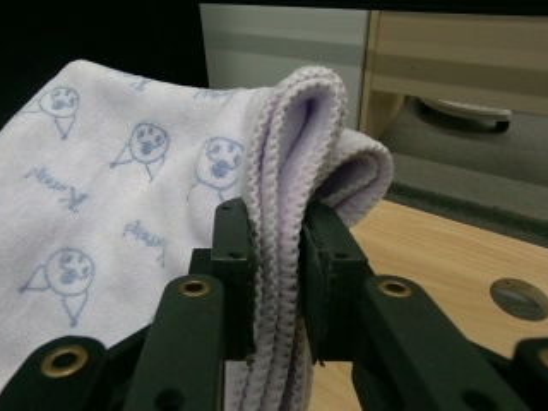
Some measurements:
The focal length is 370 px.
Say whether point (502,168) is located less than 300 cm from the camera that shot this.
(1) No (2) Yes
2
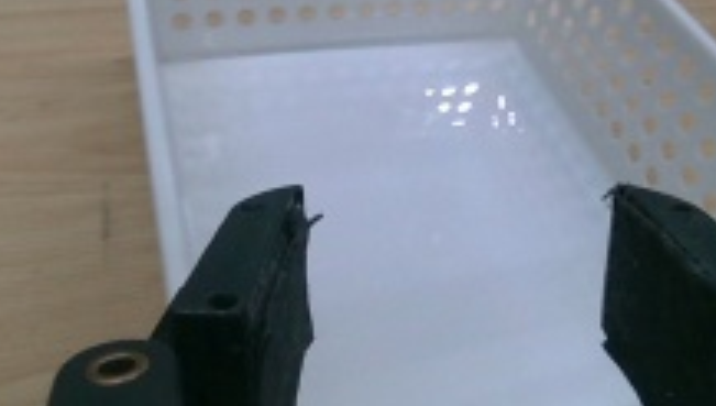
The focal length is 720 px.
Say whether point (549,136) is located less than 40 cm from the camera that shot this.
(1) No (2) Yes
2
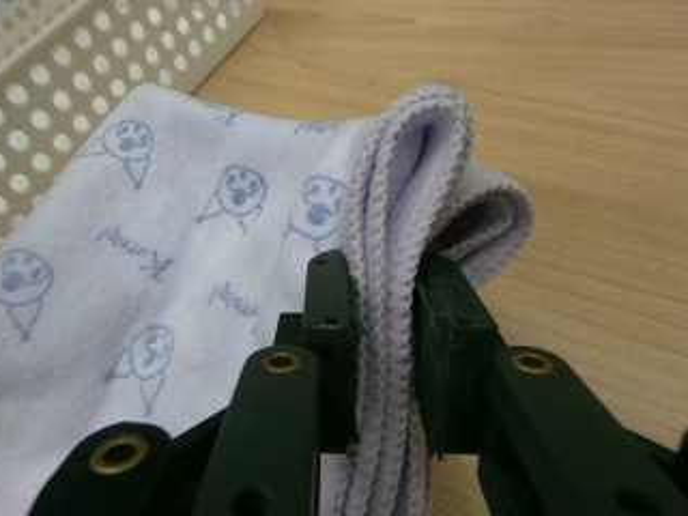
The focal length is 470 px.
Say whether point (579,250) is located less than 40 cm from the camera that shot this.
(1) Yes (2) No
1
